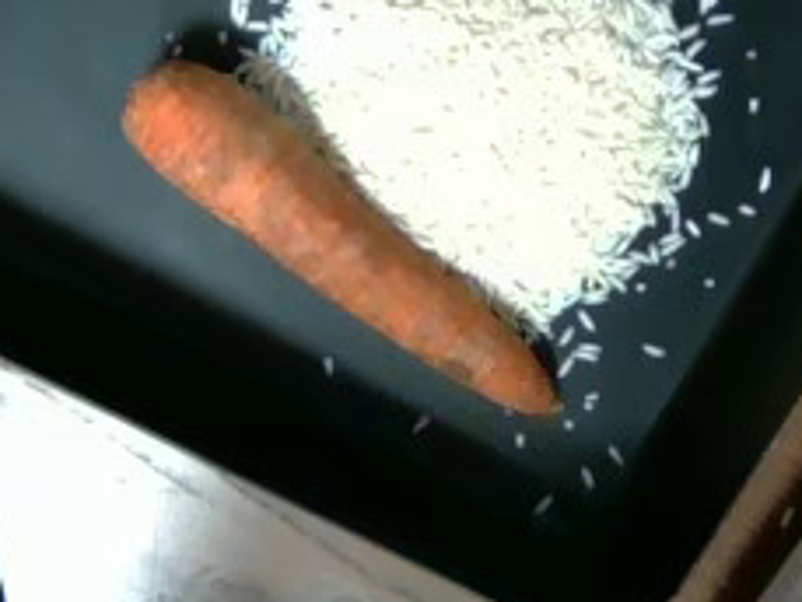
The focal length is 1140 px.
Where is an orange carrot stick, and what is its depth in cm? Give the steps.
Location: (222, 145)
Edge pixels: (136, 83), (554, 396)
Size in pixels = sqrt((554 - 136)**2 + (396 - 83)**2) = 522 px
Physical size ~ 12.7 cm
Distance = focal length * physical size / size in pixels = 1140 * 12.7 / 522 = 27.7 cm
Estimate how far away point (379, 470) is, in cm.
29.0
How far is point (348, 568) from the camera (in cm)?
30.3
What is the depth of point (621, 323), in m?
0.298
